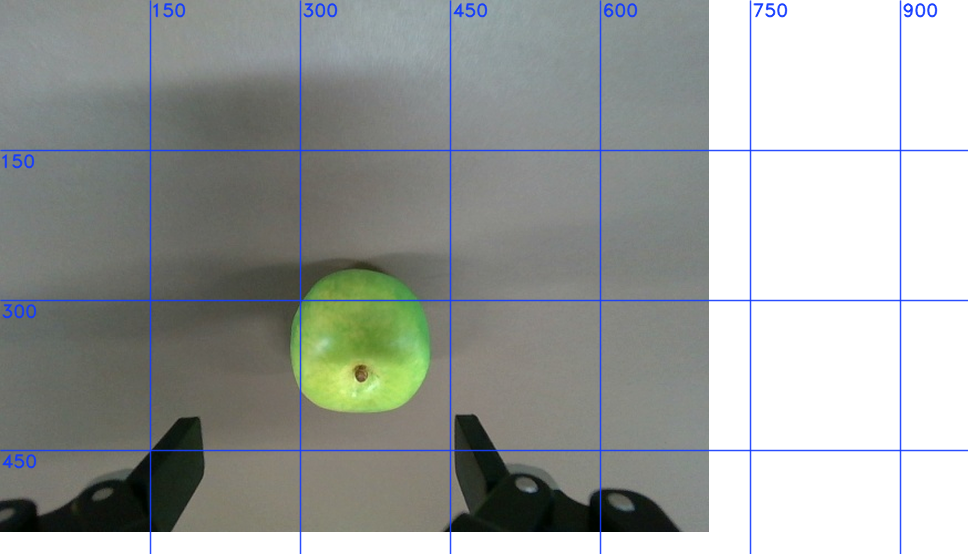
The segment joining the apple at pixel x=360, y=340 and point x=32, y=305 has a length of 8.6 inches.
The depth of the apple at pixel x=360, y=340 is 8.5 inches.
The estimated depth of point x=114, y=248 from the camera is 10.2 inches.
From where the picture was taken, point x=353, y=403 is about 9.2 inches away.
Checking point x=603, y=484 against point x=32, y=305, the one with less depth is point x=32, y=305.
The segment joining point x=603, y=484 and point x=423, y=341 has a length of 9.9 inches.
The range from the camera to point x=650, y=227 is 10.2 inches.
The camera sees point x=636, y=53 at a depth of 8.6 inches.
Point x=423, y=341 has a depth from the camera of 9.2 inches.
